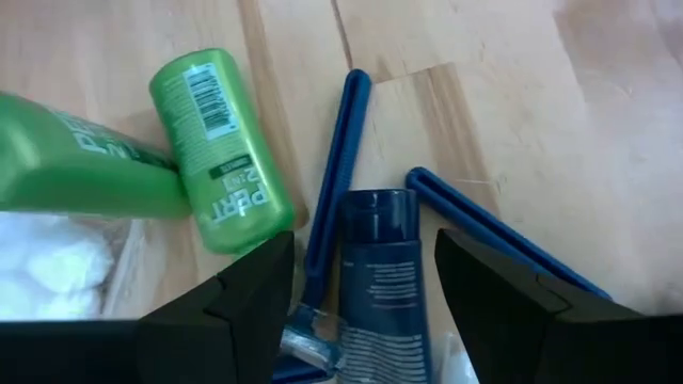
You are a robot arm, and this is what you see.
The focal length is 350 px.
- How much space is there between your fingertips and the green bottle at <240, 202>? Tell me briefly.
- About 52 millimeters.
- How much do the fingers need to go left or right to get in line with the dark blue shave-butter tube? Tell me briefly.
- Estimate: 4 millimeters right.
